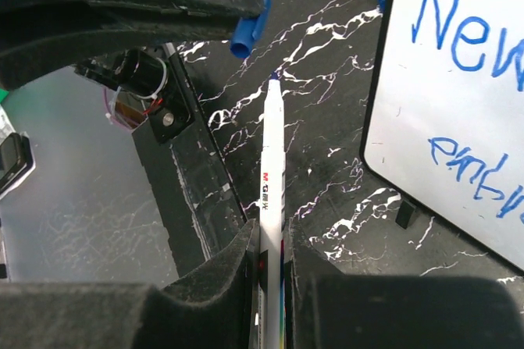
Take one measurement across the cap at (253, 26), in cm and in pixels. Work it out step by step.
Actual size ≈ 1.2 cm
Endpoints: (239, 20), (262, 30)
Size in pixels = sqrt((262 - 239)^2 + (30 - 20)^2) = 25 px
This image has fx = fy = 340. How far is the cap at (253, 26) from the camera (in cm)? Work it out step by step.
Depth = focal length * actual size / size in pixels = 340 * 1.2 / 25 = 16.3 cm
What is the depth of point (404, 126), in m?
0.268
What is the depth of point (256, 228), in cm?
12.9
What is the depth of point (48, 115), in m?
0.641
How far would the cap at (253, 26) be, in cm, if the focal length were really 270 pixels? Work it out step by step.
Depth = focal length * actual size / size in pixels = 270 * 1.2 / 25 = 13.0 cm
